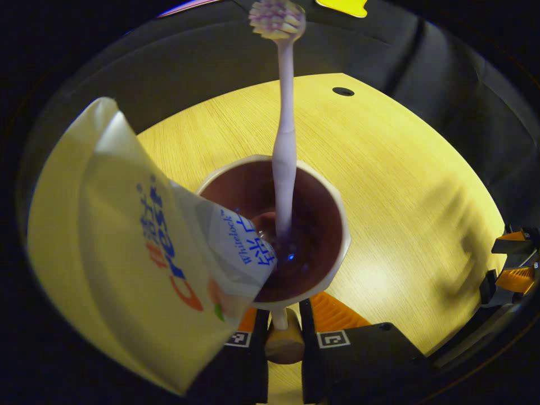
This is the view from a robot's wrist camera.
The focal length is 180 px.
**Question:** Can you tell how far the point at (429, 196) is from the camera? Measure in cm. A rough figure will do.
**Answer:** about 20 centimeters

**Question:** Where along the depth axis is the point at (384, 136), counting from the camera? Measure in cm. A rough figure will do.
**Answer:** about 26 centimeters

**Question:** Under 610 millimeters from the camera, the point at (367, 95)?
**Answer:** yes

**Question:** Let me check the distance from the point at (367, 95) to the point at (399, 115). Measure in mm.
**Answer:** about 96 millimeters

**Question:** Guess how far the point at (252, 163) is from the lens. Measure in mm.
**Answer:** about 83 millimeters

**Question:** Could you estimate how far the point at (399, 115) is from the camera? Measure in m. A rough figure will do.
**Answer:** about 0.29 meters

